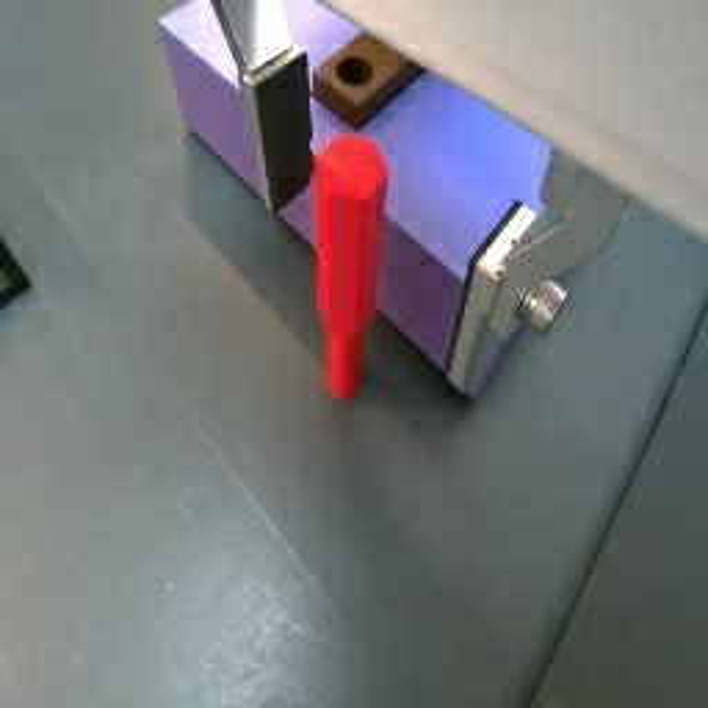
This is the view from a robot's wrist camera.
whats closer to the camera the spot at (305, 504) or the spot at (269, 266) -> the spot at (305, 504)
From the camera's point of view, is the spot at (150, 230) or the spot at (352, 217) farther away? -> the spot at (150, 230)
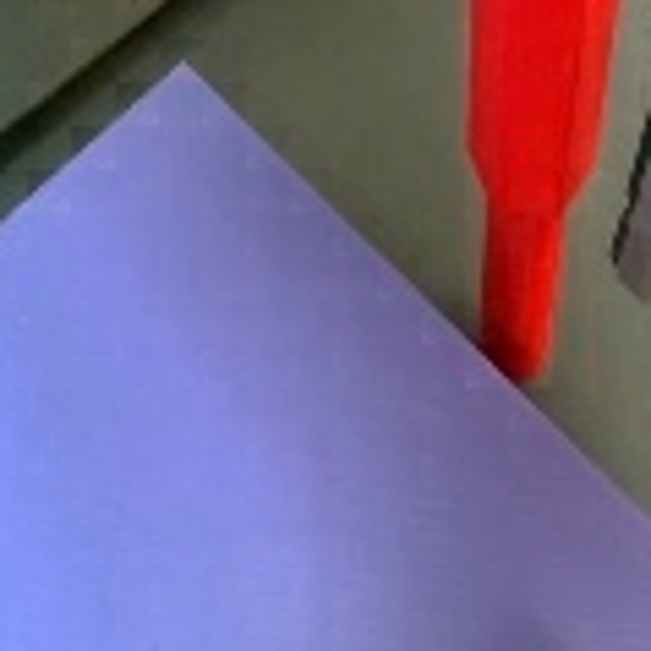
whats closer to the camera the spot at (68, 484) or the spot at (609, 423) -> the spot at (68, 484)
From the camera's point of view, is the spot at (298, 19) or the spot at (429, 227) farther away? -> the spot at (298, 19)
